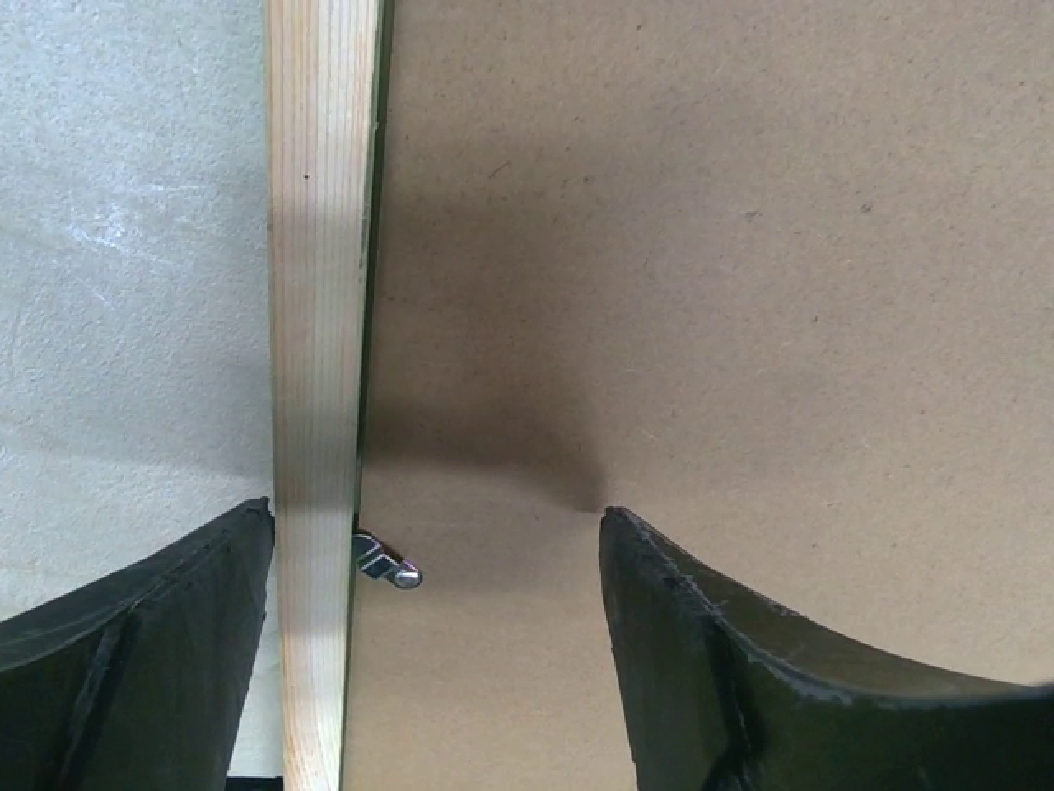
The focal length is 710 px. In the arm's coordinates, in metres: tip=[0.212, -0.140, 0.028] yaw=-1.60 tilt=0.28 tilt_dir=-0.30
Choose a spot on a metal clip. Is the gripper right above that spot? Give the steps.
Metal clip: at (384, 564)
Where the gripper would land: (422, 477)
Error right in the image: about -0.009 m
Error up in the image: about -0.026 m
Image right, in the arm's axes = (cos(yaw), sin(yaw)) = (cos(-1.60), sin(-1.60)) = (-0.029, -1.000)
Image up, in the arm's axes = (-sin(yaw), cos(yaw)) = (1.000, -0.029)
Move = error right * image right + error up * image up = -0.009 * (-0.029, -1.000) + (-0.026) * (1.000, -0.029) = (-0.026, 0.010) m
Target = tip + move = (0.212, -0.140) + (-0.026, 0.010) = (0.186, -0.130) m
Length of the move = sqrt((-0.026)^2 + 0.010^2) = 0.028 m
Lined up (within 0.02 m)? 0.028 >= 0.02, so no
